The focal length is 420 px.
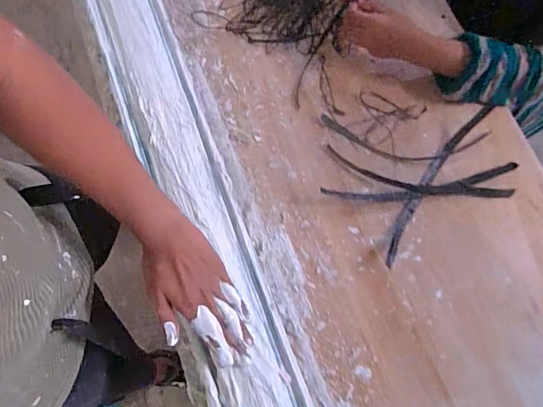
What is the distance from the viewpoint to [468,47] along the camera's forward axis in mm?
625

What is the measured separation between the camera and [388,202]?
63.2 cm

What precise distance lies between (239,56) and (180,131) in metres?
0.186

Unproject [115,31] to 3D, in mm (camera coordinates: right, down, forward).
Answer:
(-236, -260, 643)

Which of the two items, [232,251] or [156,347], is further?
[156,347]

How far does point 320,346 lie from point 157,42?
506mm

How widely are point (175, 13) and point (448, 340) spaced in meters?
0.659

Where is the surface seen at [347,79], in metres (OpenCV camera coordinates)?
(0.122, -0.200, 0.686)

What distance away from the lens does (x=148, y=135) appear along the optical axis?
1.969 ft

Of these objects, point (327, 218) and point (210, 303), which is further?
point (327, 218)

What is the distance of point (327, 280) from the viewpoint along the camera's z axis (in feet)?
1.972

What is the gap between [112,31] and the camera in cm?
64.3

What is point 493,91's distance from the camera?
2.163 ft

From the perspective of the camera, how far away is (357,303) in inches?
23.46

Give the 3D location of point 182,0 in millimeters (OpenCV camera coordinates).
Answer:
(-151, -345, 722)

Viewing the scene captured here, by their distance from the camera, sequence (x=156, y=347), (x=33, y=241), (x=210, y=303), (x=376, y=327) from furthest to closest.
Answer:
1. (x=156, y=347)
2. (x=376, y=327)
3. (x=210, y=303)
4. (x=33, y=241)

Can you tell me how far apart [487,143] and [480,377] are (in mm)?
336

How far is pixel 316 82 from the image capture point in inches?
26.91

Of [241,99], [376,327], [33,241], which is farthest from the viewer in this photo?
[241,99]

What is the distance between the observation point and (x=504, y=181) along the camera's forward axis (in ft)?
2.068

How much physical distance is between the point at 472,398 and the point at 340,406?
0.568 feet

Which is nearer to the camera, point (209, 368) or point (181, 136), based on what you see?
point (209, 368)

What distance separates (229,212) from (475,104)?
42.4cm
